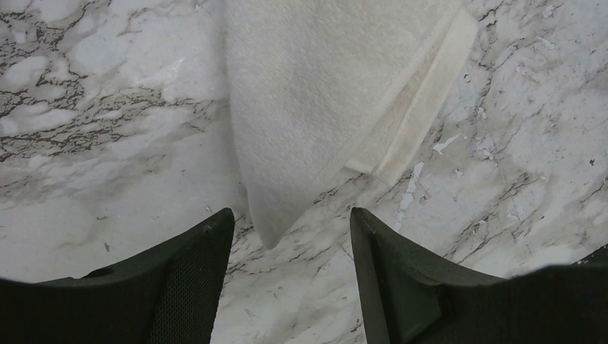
Question: If the gripper moves 2.2 cm in the direction it points, is it still short of the white towel seen at 345,66, or not? Return a boolean.
Answer: true

